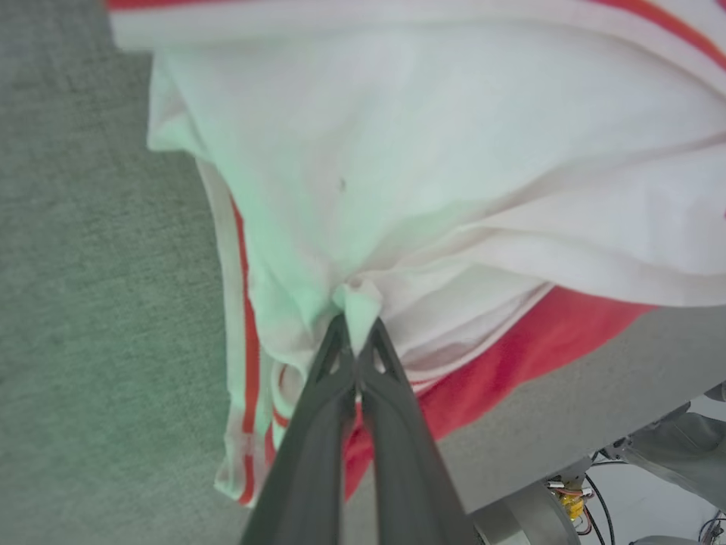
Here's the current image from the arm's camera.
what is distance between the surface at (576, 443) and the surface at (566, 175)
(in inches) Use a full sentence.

The surface at (566, 175) lies at a distance from the surface at (576, 443) of about 6.1 inches.

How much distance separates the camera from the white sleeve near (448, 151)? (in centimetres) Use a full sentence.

The camera sees the white sleeve near (448, 151) at a depth of 9.6 centimetres.

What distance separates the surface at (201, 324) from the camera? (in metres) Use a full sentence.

In this image, the depth of the surface at (201, 324) is roughly 0.104 metres.

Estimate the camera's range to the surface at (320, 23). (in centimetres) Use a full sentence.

The surface at (320, 23) has a depth from the camera of 7.8 centimetres.

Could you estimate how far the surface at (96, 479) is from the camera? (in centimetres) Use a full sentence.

The distance from the camera to the surface at (96, 479) is 11.4 centimetres.

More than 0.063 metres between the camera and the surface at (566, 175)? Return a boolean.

True

